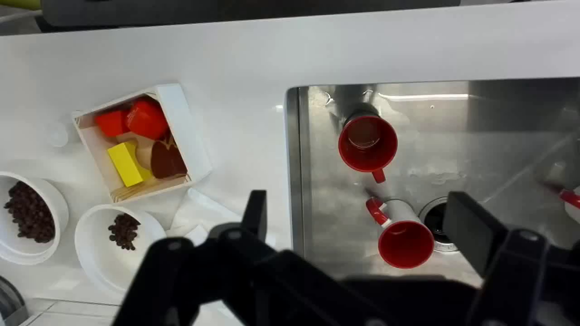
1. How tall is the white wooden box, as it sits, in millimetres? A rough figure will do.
61mm
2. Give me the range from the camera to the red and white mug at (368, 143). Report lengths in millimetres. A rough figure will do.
581mm
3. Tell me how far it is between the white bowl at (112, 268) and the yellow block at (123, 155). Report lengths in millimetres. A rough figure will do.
209mm
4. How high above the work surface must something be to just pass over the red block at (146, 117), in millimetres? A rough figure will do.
56mm
